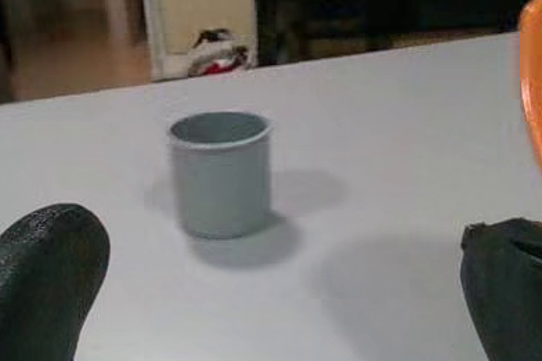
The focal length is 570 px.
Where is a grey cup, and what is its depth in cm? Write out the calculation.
Position in the image: (219, 147)
Endpoints: (173, 175), (268, 175)
Size in the image = 268 - 173 = 95 px
Real size ≈ 6.8 cm
Depth = focal length * real size / size in the image = 570 * 6.8 / 95 = 40.8 cm
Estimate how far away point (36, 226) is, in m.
0.087
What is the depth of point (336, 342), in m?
0.304
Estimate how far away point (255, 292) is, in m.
0.349
